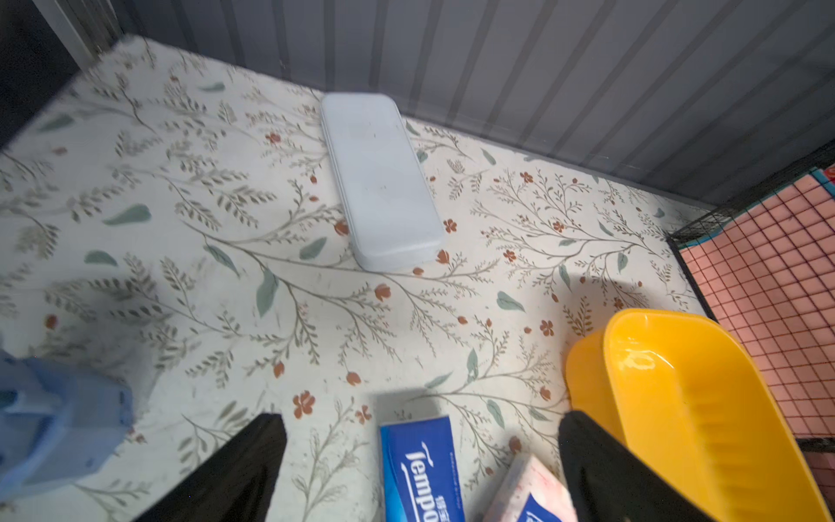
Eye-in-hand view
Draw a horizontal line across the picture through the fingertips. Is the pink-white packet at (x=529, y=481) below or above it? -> Below.
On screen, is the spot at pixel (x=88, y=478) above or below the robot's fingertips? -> Below.
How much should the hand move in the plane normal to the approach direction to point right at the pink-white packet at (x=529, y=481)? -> Right by 8.0 cm, down by 13.8 cm.
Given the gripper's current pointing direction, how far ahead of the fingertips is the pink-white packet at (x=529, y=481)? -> 5.8 cm.
